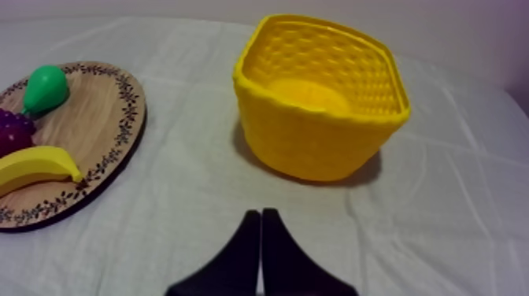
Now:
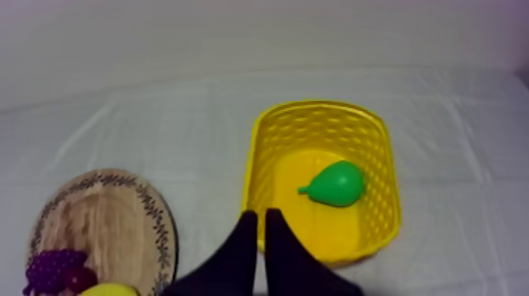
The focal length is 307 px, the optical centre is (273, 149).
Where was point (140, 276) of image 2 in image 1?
[87, 153]
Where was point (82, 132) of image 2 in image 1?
[77, 38]
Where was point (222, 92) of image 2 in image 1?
[226, 32]
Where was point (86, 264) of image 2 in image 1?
[32, 138]
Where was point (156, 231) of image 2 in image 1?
[124, 112]
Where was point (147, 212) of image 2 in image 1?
[121, 96]
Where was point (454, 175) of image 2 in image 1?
[450, 139]
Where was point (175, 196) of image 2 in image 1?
[155, 92]
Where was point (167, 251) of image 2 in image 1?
[129, 130]
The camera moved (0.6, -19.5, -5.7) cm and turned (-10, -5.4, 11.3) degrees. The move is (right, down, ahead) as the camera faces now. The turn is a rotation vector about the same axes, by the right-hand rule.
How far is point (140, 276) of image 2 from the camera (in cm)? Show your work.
Same point in image 1: (87, 153)
Lens distortion: too large to triangulate
Estimated depth ≈ 38.3 cm
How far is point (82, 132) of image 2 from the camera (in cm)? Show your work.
Same point in image 1: (77, 38)
Lens distortion: too large to triangulate
Estimated depth ≈ 54.8 cm
